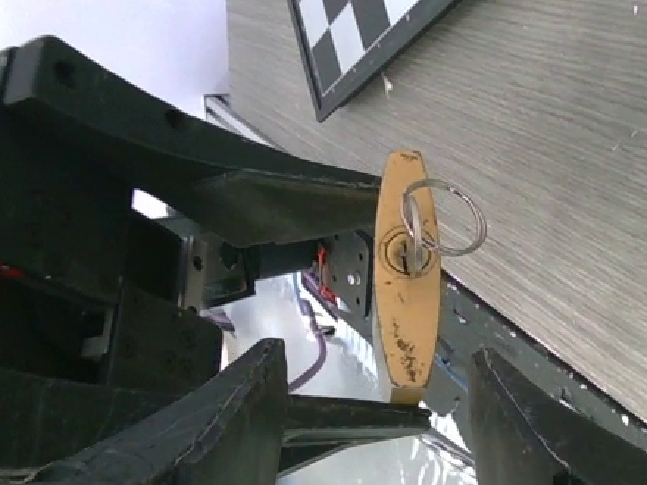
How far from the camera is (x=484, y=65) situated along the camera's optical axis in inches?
13.26

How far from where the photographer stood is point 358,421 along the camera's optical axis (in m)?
0.173

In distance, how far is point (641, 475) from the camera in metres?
0.064

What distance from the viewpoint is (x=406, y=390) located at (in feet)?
0.535

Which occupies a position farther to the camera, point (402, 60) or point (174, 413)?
point (402, 60)

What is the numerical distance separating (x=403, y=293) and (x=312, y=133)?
0.399 metres

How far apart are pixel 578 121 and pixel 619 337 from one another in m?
0.103

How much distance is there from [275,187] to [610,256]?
16.9cm

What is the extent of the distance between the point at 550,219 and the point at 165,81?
1.849 ft

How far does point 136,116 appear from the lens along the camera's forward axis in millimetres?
186

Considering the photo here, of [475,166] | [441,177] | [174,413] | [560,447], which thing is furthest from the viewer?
[441,177]

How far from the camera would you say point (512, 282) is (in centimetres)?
34.6

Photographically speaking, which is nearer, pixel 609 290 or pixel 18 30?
pixel 609 290

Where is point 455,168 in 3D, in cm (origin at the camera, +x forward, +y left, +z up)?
(37.6, -7.9, 4.4)

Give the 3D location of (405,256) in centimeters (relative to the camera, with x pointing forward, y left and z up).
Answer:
(16.3, -2.1, -0.4)

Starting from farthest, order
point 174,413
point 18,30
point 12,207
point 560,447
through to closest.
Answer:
1. point 18,30
2. point 12,207
3. point 174,413
4. point 560,447

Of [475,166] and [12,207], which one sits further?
[475,166]

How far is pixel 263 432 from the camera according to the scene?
0.114 metres

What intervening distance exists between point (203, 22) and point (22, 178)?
0.625 m

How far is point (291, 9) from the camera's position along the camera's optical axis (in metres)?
0.487

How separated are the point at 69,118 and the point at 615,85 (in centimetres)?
21.3

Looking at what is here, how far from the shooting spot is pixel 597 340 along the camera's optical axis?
0.971 ft

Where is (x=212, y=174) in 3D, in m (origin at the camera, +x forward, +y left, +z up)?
(0.196, 0.033, 0.020)
